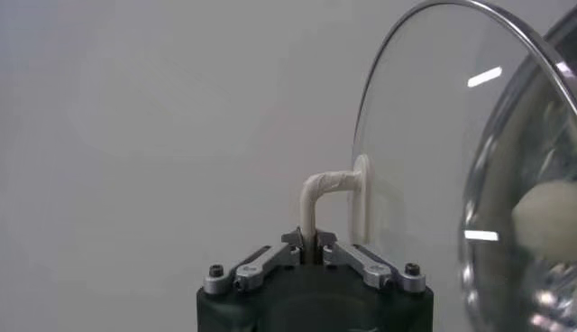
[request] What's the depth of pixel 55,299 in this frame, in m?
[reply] 0.57 meters, roughly.
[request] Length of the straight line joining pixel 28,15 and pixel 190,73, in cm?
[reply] About 45 centimeters.
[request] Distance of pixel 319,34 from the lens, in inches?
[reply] The camera is 24 inches from pixel 319,34.
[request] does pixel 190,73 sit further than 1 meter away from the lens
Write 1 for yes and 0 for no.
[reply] 0
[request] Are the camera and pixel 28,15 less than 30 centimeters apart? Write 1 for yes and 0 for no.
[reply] 0
